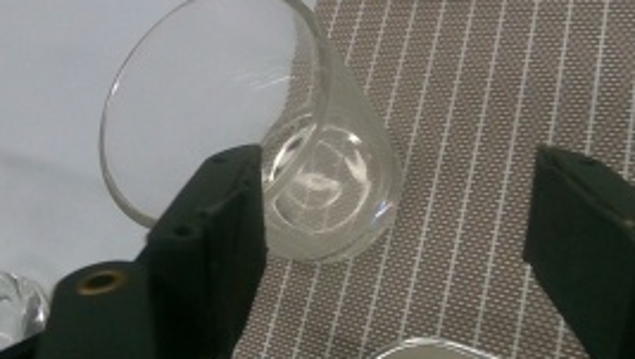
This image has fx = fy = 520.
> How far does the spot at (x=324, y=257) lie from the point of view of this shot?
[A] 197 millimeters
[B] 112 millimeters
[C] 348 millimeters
[A]
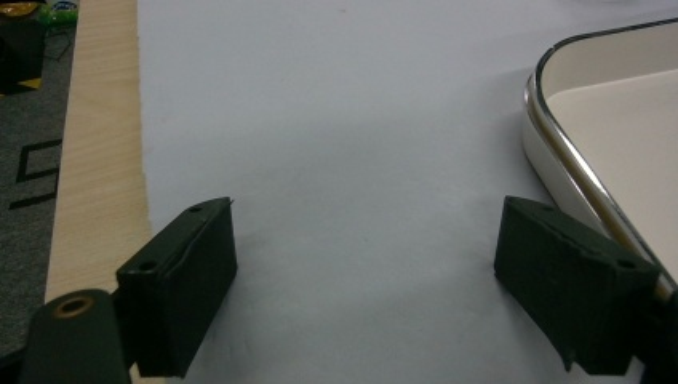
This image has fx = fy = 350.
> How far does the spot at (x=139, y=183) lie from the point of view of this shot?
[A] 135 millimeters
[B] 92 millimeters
[A]
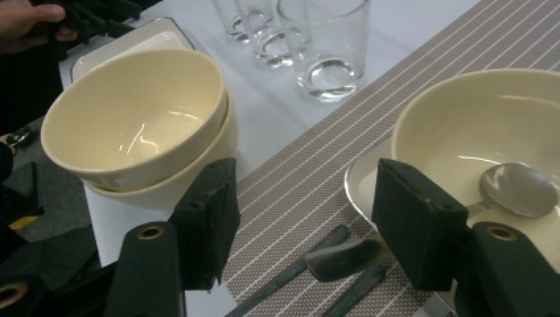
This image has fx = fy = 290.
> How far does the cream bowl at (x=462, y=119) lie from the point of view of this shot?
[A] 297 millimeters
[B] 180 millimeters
[B]
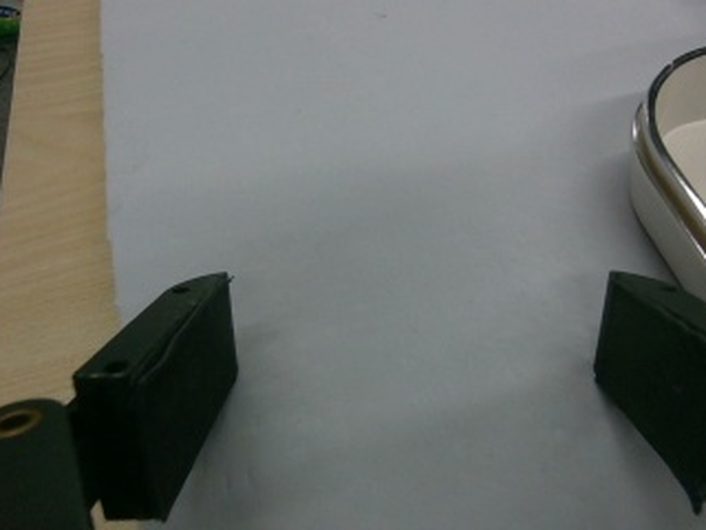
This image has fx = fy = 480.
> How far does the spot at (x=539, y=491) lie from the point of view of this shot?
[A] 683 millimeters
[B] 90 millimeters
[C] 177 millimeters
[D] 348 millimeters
[B]
